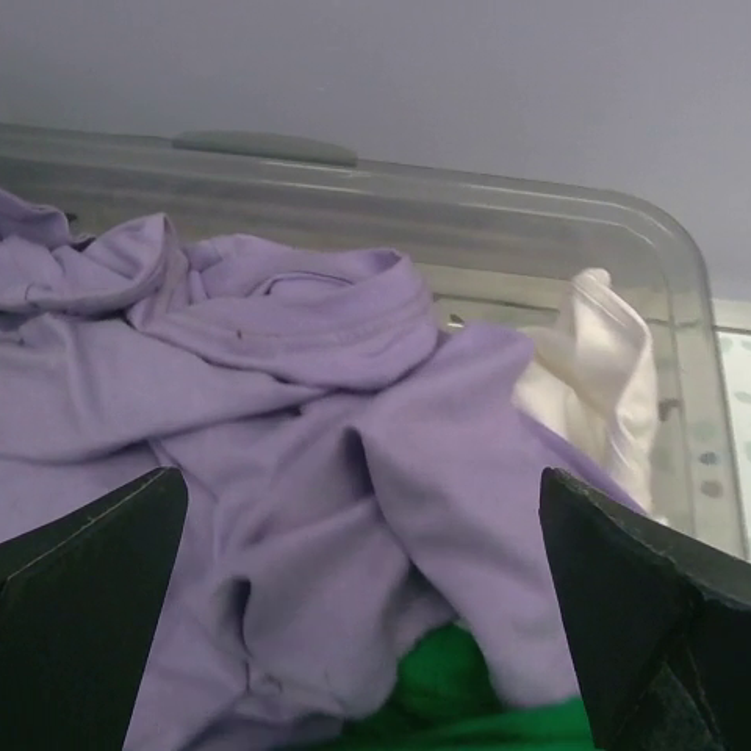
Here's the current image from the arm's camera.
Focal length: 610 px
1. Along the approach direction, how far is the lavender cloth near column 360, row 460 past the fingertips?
39 mm.
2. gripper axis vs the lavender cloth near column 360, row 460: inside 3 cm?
No
